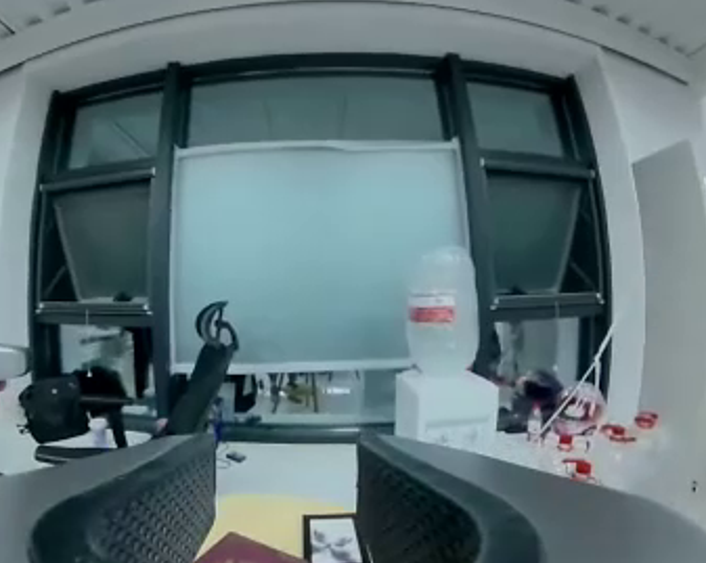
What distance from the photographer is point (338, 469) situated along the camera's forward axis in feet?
4.303

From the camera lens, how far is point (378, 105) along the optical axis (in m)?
1.791

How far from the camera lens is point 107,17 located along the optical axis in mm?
1109

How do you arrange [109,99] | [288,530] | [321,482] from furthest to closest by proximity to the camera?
1. [109,99]
2. [321,482]
3. [288,530]

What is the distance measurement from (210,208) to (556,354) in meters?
2.351

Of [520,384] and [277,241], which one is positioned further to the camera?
[520,384]

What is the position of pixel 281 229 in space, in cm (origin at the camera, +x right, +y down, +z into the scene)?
(-36.5, -27.4, 160.5)

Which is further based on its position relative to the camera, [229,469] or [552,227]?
[552,227]

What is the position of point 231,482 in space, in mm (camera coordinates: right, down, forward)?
(-475, 848, 1128)

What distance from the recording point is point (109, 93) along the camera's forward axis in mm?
1497

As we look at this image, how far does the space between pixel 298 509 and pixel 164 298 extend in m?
1.266

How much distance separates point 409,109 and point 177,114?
137.1 centimetres

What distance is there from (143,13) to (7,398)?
92.67 inches

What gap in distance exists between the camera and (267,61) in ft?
5.213

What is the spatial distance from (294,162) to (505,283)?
1.425 metres

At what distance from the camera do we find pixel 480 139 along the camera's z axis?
1.863 metres

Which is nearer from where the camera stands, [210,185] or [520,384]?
[210,185]

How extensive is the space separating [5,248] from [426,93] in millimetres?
2653

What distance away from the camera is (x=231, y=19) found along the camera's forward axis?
1.273 metres

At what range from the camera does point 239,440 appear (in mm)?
1514

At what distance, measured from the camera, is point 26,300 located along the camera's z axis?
4.075 ft

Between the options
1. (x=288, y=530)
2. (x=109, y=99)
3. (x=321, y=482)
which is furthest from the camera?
(x=109, y=99)

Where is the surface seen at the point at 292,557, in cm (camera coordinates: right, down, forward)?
(-7.4, 42.7, 39.3)
